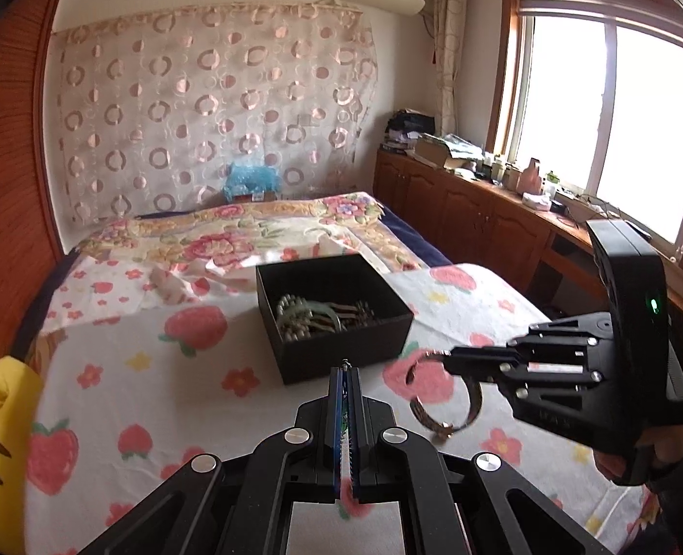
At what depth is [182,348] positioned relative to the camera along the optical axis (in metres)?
0.27

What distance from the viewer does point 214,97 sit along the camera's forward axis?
1.52 metres

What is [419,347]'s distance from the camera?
31.3 cm

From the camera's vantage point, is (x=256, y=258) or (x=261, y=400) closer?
(x=261, y=400)

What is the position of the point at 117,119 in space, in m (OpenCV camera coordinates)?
(-1.386, -1.028, 1.279)

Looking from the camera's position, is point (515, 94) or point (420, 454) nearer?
point (420, 454)

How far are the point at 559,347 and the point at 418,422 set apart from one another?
134 millimetres

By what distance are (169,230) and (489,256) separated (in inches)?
60.44

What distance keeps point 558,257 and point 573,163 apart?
757mm

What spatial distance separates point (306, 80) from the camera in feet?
5.55

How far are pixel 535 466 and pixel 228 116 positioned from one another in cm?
209.9

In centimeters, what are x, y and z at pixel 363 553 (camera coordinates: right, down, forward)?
(1.4, 17.9, 13.2)

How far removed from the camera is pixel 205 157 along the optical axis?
1.71m

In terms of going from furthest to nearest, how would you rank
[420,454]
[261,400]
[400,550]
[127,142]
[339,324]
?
[127,142] > [339,324] > [261,400] > [400,550] > [420,454]

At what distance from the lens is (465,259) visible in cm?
158.4

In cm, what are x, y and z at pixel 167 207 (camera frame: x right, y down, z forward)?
(-117.3, -49.4, 174.4)

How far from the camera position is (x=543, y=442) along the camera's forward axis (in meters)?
0.21

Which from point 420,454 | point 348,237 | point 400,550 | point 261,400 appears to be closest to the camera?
point 420,454

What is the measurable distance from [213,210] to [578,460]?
1.46 meters

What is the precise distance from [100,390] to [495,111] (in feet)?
7.28

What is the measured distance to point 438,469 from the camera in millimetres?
59

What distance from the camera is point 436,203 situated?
68.49 inches

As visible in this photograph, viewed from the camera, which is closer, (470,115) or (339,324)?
(339,324)
